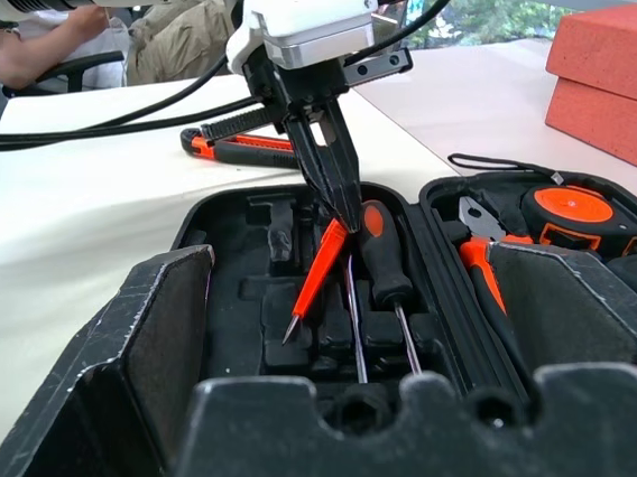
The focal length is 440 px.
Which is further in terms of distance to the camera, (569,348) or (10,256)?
(10,256)

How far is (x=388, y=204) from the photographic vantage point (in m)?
0.297

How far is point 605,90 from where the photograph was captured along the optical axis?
377mm

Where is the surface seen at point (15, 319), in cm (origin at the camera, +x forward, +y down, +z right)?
(24.6, 4.5, -16.9)

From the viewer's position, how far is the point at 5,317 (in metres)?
0.247

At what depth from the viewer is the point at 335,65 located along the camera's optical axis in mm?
223

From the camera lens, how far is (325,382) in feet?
0.663

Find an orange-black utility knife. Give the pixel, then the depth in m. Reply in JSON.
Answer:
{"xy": [243, 146], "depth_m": 0.384}

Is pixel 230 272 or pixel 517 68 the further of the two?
pixel 517 68

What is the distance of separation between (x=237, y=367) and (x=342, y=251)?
90 mm

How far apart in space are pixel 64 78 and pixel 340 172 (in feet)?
3.383

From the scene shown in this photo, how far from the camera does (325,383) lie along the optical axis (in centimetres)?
20.1

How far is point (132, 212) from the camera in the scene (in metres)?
0.332

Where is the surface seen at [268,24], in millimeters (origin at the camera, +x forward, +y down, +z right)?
(171, -82, -19)

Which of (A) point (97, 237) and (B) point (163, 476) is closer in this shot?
(B) point (163, 476)

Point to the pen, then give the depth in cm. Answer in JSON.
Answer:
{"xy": [314, 276], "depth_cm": 22.6}

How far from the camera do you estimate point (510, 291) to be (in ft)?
0.307

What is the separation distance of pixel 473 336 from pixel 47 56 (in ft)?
3.560

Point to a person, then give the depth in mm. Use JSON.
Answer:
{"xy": [46, 43], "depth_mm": 943}

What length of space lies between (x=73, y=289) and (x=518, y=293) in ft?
0.842
